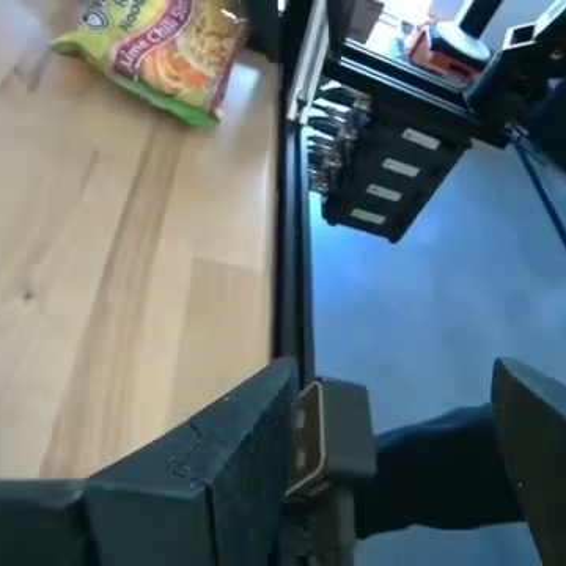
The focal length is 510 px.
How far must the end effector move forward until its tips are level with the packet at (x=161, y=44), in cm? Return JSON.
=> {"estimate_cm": 30.7}
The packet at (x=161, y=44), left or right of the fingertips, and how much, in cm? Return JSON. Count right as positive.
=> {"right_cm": -14.5}
